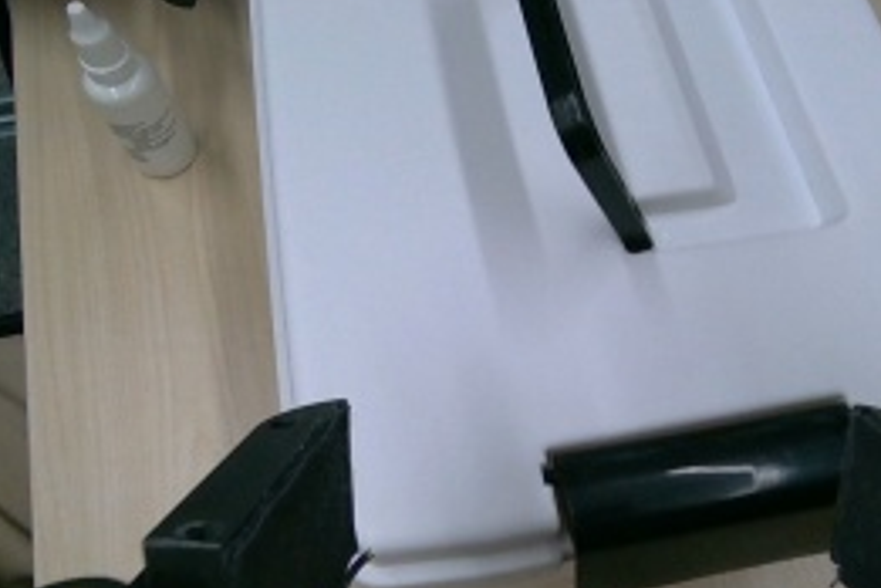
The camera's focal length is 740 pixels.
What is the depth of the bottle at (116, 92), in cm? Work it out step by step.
Actual size ~ 3.0 cm
Edge pixels: (95, 107), (154, 67)
Size in the image = sqrt((154 - 95)**2 + (107 - 67)**2) = 71 px
Depth = focal length * actual size / size in the image = 740 * 3.0 / 71 = 31.3 cm
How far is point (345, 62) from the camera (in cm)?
19.5
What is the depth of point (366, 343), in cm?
16.3
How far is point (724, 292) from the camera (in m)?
0.171
